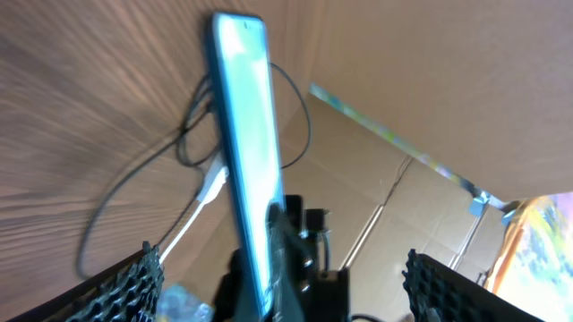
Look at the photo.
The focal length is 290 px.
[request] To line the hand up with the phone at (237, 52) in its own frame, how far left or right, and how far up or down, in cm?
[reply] It's 1.9 centimetres to the left and 6.1 centimetres up in the gripper's frame.
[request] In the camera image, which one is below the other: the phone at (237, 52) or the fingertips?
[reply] The fingertips appear below the phone at (237, 52) in the camera image.
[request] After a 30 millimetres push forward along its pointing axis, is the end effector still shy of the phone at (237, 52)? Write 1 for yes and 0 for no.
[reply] 1
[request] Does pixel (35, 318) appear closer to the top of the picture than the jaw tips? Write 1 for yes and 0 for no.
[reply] 0.
